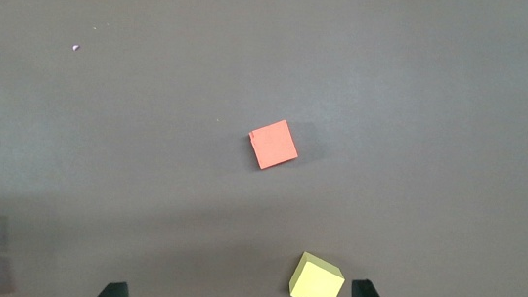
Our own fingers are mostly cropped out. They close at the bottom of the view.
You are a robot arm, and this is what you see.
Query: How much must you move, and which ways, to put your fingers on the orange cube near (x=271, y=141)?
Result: right: 22 mm, up: 23 mm and forward: 407 mm
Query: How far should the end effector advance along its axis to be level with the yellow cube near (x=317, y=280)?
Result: 383 mm
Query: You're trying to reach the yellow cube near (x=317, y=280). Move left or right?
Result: right
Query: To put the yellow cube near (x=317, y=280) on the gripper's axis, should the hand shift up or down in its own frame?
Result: down
